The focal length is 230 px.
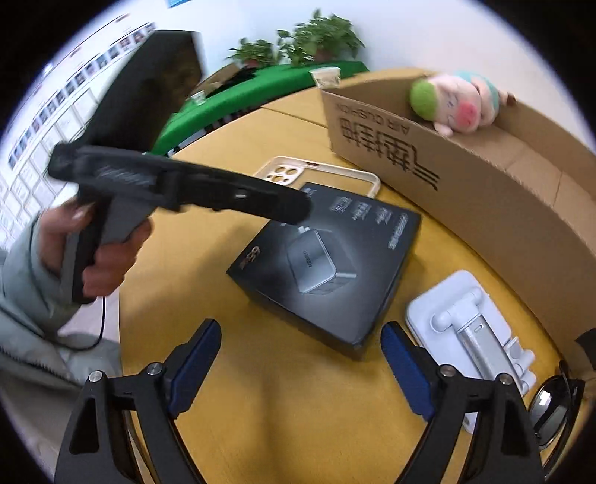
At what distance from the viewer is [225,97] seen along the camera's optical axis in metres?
0.84

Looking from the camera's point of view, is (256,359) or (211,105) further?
(211,105)

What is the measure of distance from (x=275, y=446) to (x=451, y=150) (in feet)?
0.76

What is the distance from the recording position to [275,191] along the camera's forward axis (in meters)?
0.11

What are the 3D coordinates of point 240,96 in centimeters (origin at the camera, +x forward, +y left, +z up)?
(79.5, 25.9, 70.6)

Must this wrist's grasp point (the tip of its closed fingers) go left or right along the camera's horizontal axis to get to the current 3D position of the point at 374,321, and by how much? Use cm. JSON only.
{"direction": "right", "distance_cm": 3.7}

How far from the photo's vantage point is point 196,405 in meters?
0.14

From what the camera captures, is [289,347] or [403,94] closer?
[289,347]

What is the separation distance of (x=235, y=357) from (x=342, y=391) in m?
0.08

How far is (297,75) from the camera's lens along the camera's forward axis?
32.78 inches

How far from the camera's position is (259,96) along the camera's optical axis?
83.4 cm

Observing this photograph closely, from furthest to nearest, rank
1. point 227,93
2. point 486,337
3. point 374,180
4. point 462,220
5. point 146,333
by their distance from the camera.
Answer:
point 227,93 > point 374,180 > point 146,333 > point 462,220 > point 486,337

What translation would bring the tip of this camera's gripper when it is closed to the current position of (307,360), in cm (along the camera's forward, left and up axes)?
(1.4, -0.4, -3.3)

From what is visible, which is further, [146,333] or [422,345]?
[146,333]

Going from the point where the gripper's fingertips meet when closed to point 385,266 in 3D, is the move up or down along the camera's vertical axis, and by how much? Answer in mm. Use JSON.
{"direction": "up", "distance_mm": 31}

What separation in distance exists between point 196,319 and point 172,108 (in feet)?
0.57

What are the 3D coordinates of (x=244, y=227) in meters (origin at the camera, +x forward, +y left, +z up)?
(0.237, 0.059, 0.032)

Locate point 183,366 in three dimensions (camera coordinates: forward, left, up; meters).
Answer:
(0.072, 0.044, -0.041)

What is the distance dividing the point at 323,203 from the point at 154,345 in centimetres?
20.0

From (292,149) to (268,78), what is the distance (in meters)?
1.00

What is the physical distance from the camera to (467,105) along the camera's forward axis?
0.19 m

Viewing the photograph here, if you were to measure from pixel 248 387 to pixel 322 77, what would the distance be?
58.5cm

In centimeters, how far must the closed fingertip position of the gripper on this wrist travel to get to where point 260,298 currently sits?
3.5

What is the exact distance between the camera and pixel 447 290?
0.13 metres

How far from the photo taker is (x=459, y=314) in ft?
0.38

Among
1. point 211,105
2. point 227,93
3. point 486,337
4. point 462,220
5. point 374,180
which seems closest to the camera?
point 486,337

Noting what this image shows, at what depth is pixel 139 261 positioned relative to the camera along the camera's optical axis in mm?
258
